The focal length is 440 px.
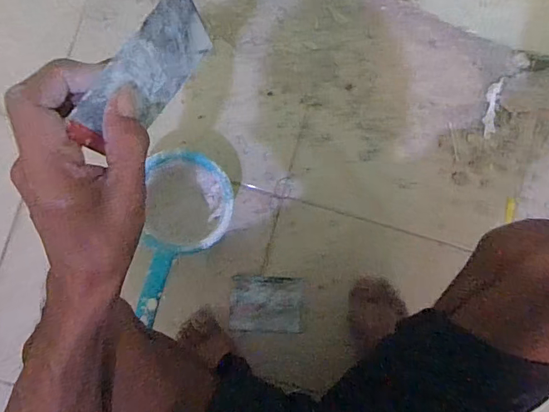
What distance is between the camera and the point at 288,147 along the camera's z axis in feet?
2.496

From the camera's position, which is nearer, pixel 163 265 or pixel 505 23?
pixel 163 265

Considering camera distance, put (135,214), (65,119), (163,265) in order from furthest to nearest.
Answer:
1. (163,265)
2. (135,214)
3. (65,119)

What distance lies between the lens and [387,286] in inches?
28.53

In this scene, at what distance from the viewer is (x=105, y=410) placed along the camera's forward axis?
346mm

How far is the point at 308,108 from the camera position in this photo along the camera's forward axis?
2.527 feet

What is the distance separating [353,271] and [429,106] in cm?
32.2

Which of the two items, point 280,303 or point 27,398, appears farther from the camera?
point 280,303

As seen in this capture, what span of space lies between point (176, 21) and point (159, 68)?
3.1cm

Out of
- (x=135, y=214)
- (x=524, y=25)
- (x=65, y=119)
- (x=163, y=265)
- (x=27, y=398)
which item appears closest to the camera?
(x=65, y=119)

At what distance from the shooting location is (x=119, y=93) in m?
0.245

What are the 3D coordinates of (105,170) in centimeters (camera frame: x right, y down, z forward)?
(-9.4, -2.0, 24.7)

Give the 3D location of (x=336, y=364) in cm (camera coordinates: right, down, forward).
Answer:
(10.0, 25.6, 71.7)

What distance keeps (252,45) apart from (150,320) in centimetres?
47.0

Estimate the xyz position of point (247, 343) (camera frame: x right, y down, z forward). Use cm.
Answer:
(-4.4, 22.4, 72.6)

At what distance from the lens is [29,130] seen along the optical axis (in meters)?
0.213

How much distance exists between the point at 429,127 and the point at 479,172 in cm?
11.8

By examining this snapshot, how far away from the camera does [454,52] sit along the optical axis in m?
0.789

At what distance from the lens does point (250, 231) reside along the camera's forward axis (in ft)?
2.479

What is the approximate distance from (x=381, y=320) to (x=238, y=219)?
0.287 m

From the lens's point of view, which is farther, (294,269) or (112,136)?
(294,269)

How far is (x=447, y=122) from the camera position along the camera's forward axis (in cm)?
78.0

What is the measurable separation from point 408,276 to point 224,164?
354 millimetres
